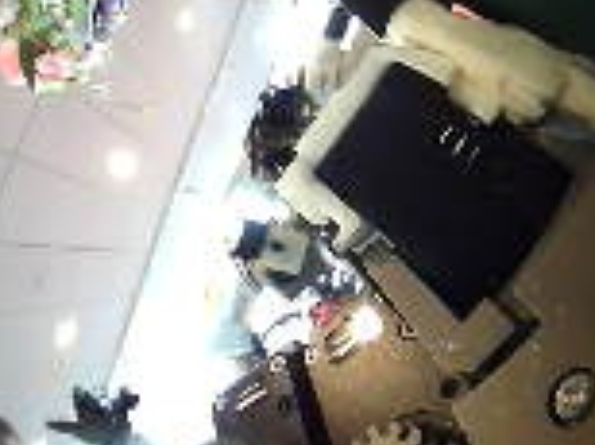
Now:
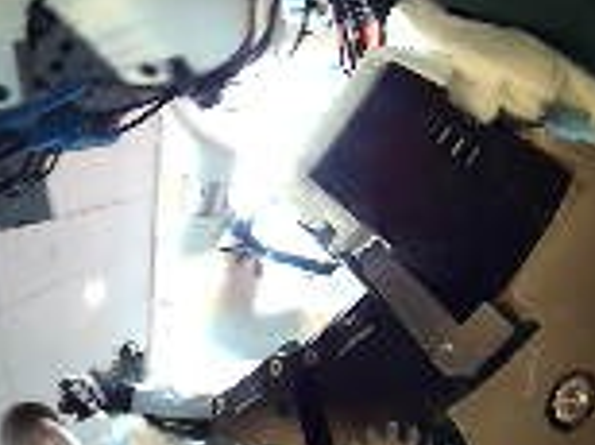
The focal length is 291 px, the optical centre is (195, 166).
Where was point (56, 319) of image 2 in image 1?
[19, 343]
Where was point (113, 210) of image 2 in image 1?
[99, 256]
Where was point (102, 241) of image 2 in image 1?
[86, 283]
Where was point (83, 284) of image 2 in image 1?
[55, 318]
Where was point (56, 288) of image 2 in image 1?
[29, 314]
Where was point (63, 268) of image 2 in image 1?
[42, 298]
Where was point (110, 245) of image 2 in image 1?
[92, 289]
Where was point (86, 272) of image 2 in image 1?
[63, 308]
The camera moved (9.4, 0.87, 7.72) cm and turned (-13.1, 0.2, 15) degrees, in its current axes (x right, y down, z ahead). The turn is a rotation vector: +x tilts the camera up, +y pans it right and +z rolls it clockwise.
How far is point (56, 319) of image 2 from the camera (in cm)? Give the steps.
In image 1: (19, 343)
Lens distortion: too large to triangulate
Estimated depth ≈ 201.8 cm
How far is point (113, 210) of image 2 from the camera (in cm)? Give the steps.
In image 1: (99, 256)
Lens distortion: small
Corrected for the turn = (99, 256) rotated by (13.1, -0.2, -15) degrees = (120, 208)
Disparity in x = 120 - 113 = 7 px, too small to triangulate
Estimated depth ≈ 266.9 cm
